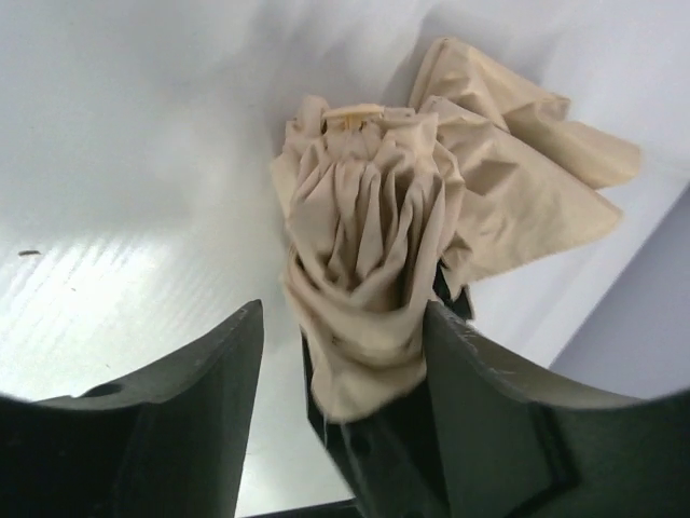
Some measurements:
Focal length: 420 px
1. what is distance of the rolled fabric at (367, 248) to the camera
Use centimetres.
14.0 centimetres
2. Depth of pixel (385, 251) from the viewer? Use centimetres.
14.3 centimetres
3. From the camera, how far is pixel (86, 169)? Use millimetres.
132 millimetres
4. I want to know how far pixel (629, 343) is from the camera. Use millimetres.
732 millimetres
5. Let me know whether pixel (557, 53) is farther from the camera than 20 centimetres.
yes
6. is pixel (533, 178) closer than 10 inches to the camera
yes
